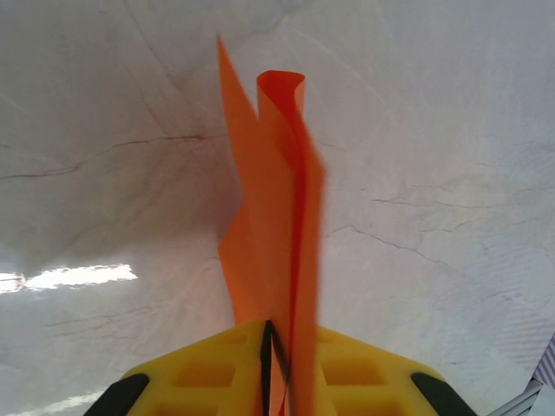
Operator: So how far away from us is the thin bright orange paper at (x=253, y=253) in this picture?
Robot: approx. 0.118 m
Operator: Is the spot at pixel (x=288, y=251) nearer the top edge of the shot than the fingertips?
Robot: yes
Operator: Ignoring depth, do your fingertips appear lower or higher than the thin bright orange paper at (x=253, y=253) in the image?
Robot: lower
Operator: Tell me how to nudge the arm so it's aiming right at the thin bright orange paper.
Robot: left 0.008 m, then up 0.007 m
